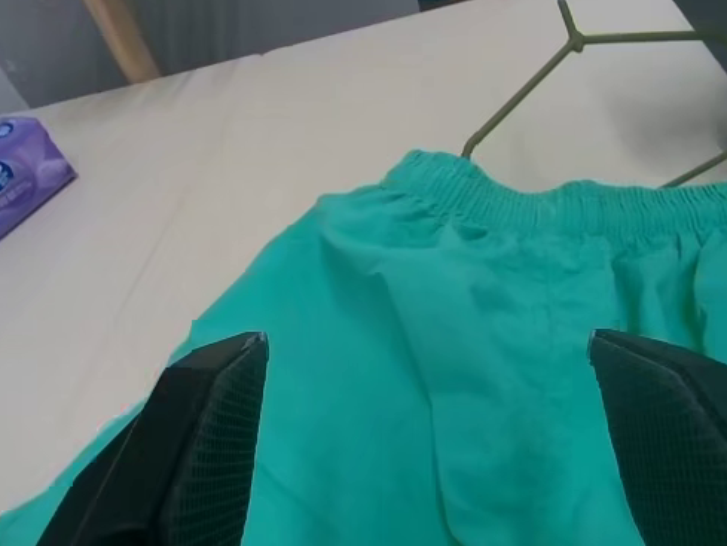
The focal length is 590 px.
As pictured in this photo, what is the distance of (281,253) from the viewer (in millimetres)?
285

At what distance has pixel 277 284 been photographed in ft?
0.890

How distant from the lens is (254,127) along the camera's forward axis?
486mm

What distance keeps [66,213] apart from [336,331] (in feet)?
1.079

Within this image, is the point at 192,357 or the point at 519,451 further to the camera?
the point at 519,451

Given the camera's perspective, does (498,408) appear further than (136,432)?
Yes

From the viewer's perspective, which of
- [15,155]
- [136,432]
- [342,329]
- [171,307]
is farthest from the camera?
[15,155]

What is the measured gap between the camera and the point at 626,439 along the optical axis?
0.088 meters

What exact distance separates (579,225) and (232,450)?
215mm

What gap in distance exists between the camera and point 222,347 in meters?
0.092

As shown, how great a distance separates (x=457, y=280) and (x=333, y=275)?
0.057 metres

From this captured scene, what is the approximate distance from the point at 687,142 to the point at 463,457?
237mm

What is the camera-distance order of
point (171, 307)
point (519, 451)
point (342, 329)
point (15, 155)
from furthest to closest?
1. point (15, 155)
2. point (171, 307)
3. point (342, 329)
4. point (519, 451)

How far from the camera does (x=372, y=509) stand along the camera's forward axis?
0.618ft

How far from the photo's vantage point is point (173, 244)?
15.27 inches

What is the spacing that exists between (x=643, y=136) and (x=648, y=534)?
302mm

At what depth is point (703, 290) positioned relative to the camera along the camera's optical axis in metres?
0.214

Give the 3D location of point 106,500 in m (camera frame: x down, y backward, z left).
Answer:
(0.024, -0.061, 0.027)

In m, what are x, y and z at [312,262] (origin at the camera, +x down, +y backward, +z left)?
(-0.005, -0.270, 0.023)

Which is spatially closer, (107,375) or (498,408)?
(498,408)

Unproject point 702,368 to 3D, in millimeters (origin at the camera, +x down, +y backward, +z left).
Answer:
(13, -76, -46)

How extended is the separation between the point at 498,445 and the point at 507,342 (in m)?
0.045

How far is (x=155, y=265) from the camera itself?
1.231 feet
